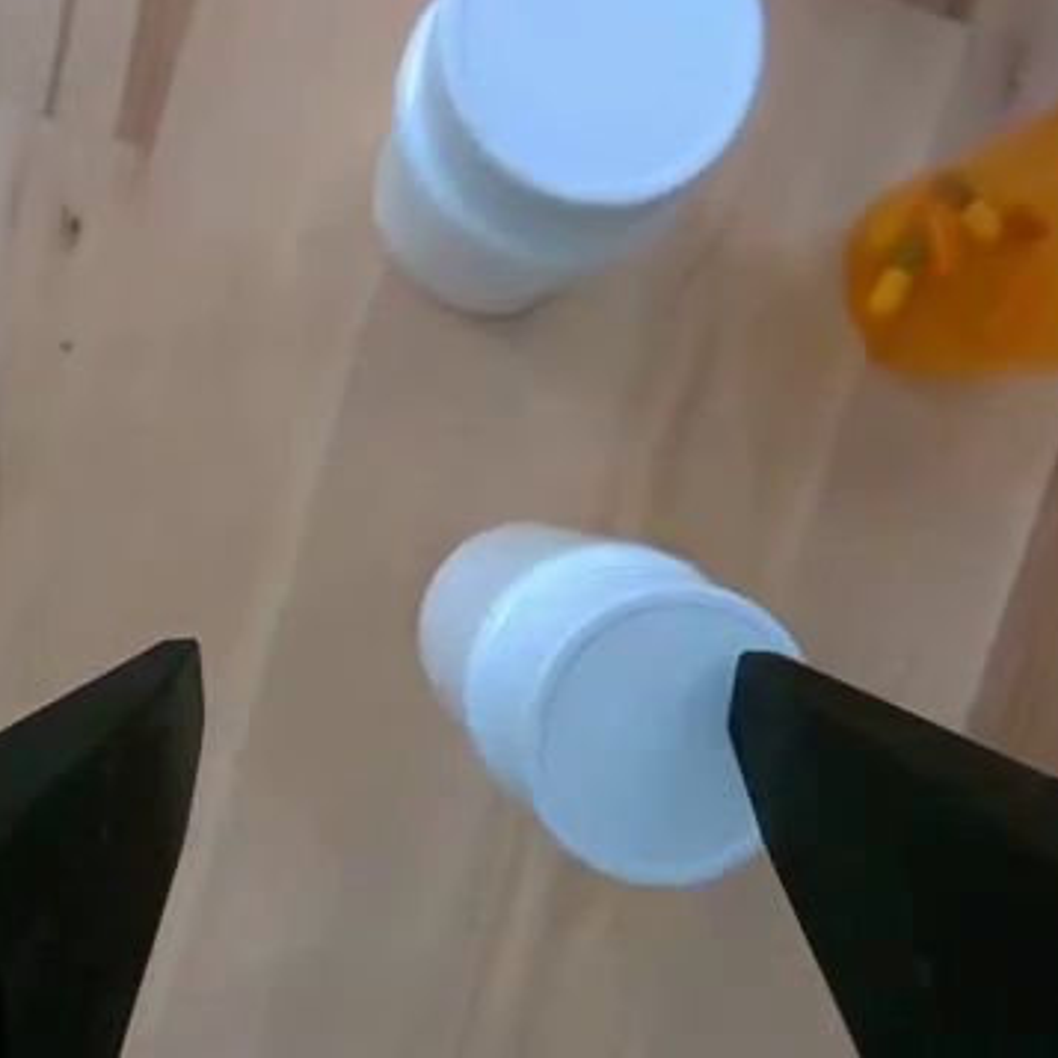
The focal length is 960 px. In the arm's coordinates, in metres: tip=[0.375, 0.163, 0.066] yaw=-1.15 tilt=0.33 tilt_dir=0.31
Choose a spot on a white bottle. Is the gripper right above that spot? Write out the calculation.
White bottle: pixel (606, 718)
Going straight down, the gripper lands at: (485, 699)
Offset right in the image ≈ 0.013 m
Offset up in the image ≈ -0.001 m
Image right, in the arm's axes = (cos(yaw), sin(yaw)) = (cos(-1.15), sin(-1.15)) = (0.408, -0.913)
Image up, in the arm's axes = (-sin(yaw), cos(yaw)) = (0.913, 0.408)
Move = offset right · image right + offset up · image up = 0.013 · (0.408, -0.913) + (-0.001) · (0.913, 0.408) = (0.004, -0.012) m
Goal = tip + move = (0.375, 0.163) + (0.004, -0.012) = (0.379, 0.151) m
Length of the move = √(0.004² + (-0.012)²) = 0.013 m
Lined up (within 0.02 m)? 0.013 < 0.02, so yes
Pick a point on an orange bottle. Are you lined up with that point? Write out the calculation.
Orange bottle: pixel (1044, 217)
Going straight down, the gripper lands at: (485, 699)
Offset right in the image ≈ 0.075 m
Offset up in the image ≈ 0.060 m
Image right, in the arm's axes = (cos(yaw), sin(yaw)) = (cos(-1.15), sin(-1.15)) = (0.408, -0.913)
Image up, in the arm's axes = (-sin(yaw), cos(yaw)) = (0.913, 0.408)
Move = offset right · image right + offset up · image up = 0.075 · (0.408, -0.913) + 0.060 · (0.913, 0.408) = (0.085, -0.044) m
Goal = tip + move = (0.375, 0.163) + (0.085, -0.044) = (0.460, 0.119) m
Length of the move = √(0.085² + (-0.044)²) = 0.096 m
Lined up (within 0.02 m)? 0.096 ≥ 0.02, so no
